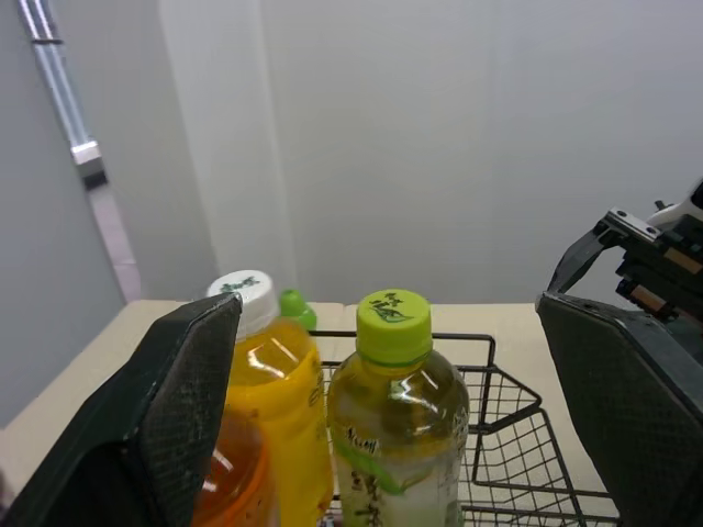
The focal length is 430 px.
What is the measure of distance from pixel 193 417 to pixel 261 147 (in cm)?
96.1

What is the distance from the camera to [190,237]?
2.689 ft

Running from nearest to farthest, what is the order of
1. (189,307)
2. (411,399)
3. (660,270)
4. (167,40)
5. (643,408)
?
(643,408)
(189,307)
(411,399)
(660,270)
(167,40)

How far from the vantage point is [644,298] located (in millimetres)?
246

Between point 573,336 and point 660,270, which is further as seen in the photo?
point 660,270

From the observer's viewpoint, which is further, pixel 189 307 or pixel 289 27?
pixel 289 27

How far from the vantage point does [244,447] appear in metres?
0.161

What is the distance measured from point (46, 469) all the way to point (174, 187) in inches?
31.34

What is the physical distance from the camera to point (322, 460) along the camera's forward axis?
0.753ft

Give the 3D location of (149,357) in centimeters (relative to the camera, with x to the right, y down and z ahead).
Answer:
(-3.3, 1.5, 6.8)

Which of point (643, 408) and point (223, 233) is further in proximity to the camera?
point (223, 233)

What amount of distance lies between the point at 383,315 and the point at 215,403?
9.6 centimetres

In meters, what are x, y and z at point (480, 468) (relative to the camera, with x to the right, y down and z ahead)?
(0.114, 0.184, 0.381)

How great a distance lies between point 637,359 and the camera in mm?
67

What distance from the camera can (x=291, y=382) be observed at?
19.8 centimetres

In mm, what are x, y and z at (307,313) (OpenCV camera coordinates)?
(-62, 66, 574)

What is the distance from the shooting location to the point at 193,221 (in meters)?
0.802

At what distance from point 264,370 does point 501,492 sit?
0.275 meters

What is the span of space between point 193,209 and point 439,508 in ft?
2.366

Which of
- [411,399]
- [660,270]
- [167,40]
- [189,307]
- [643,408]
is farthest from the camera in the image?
[167,40]

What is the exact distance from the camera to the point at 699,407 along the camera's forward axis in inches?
2.27

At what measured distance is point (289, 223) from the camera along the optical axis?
1109 mm

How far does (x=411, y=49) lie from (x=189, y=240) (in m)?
0.582
